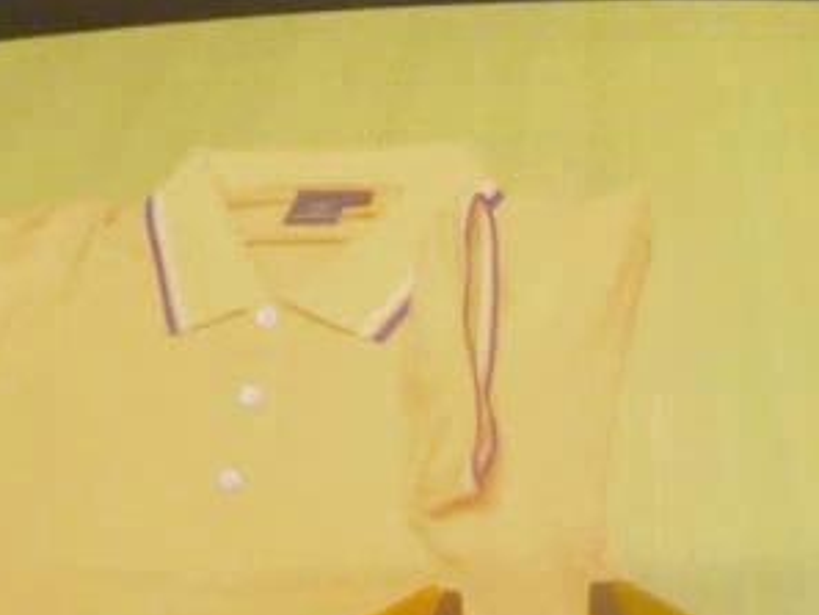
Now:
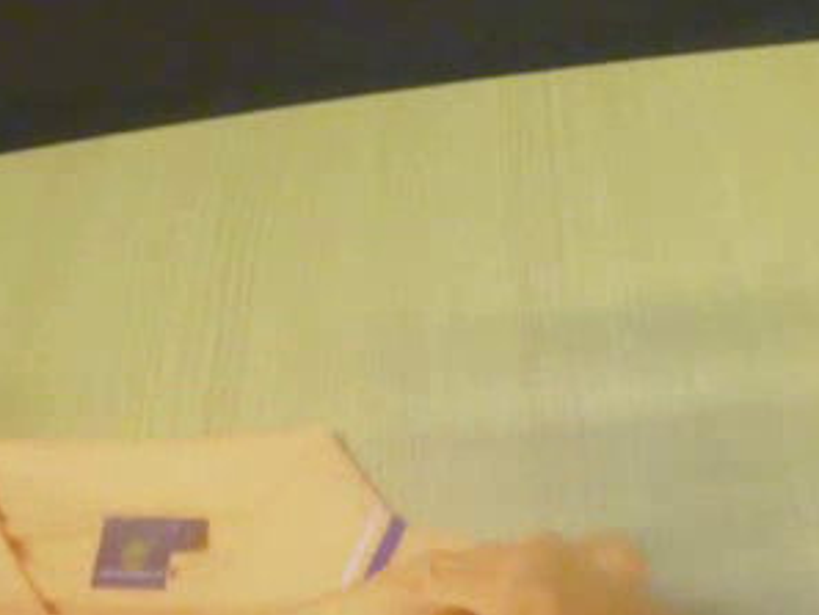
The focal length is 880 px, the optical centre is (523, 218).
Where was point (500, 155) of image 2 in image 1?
[586, 49]
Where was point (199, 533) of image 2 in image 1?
[366, 199]
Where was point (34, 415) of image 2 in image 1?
[235, 158]
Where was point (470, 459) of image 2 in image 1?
[550, 184]
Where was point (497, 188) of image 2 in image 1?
[582, 64]
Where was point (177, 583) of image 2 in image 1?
[345, 225]
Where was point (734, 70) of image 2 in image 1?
[746, 19]
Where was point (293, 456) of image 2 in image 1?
[434, 171]
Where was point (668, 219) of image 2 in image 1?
[692, 85]
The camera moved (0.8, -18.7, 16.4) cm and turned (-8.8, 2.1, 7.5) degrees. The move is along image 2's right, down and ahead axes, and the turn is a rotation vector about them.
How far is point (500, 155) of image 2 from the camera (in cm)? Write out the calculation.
In image 1: (586, 49)
Lens distortion: too large to triangulate
Depth: about 38.9 cm
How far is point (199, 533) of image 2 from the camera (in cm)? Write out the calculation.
In image 1: (366, 199)
Lens distortion: too large to triangulate
Depth: about 27.7 cm
